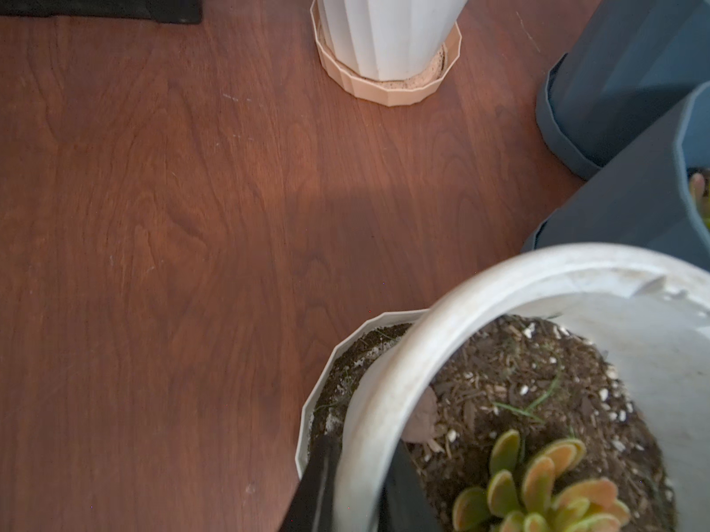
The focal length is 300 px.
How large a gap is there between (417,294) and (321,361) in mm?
84

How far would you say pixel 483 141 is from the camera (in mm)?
270

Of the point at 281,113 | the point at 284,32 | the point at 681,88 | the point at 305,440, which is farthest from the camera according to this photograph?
the point at 284,32

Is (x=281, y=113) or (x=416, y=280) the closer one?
(x=416, y=280)

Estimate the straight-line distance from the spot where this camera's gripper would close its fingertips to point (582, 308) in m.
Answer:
0.10

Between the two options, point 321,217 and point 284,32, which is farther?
point 284,32

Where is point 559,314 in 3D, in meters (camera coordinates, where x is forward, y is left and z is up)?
(0.120, -0.083, -0.018)

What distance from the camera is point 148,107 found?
0.24m

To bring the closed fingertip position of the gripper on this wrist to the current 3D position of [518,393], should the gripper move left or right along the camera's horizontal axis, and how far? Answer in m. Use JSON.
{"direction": "right", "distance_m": 0.066}

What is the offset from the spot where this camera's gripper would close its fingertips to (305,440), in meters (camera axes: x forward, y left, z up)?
(0.063, 0.028, -0.034)

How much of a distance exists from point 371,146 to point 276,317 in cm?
15.2

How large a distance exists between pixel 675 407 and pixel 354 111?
26.3cm

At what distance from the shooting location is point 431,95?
277mm

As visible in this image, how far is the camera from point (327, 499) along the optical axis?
0.221 feet

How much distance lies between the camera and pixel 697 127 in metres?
0.18

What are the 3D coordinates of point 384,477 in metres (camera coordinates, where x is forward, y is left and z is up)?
(0.068, -0.007, -0.046)

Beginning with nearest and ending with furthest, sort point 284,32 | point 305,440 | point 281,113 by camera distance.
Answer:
point 305,440 < point 281,113 < point 284,32

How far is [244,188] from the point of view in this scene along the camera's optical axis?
0.754ft

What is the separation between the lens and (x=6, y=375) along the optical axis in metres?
0.18

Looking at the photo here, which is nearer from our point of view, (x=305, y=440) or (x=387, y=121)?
(x=305, y=440)

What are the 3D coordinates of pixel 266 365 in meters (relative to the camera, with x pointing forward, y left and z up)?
(0.198, 0.059, -0.062)

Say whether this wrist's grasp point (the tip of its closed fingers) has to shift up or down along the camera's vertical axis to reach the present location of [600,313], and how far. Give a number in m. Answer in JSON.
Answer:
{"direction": "up", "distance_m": 0.036}

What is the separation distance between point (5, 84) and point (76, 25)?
68mm

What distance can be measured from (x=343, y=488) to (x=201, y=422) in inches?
6.23

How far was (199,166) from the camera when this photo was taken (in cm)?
23.0

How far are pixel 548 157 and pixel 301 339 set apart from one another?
0.869ft

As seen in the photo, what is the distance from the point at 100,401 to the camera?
0.18 m
